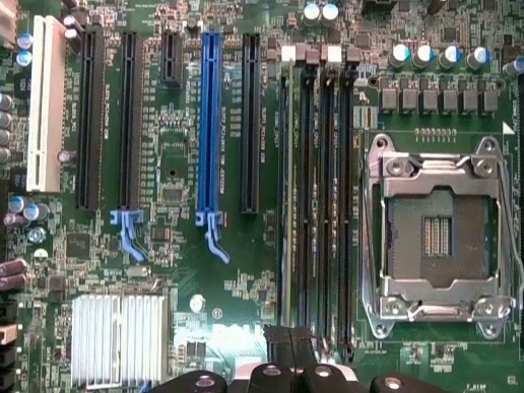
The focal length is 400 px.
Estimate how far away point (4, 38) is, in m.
0.20
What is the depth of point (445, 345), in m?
0.20
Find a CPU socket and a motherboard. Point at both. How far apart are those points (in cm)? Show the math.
CPU socket: at (439, 251), depth ≈ 20.3 cm
Motherboard: at (306, 140), depth ≈ 20.4 cm
Offset across the image ≈ 8.8 cm
Depth offset = 20.4 − 20.3 = 0.1 cm
Straight-line distance = √(offset across the image² + depth offset²) = √(8.8² + 0.1²) = 8.8 cm
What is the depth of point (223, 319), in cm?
20.2
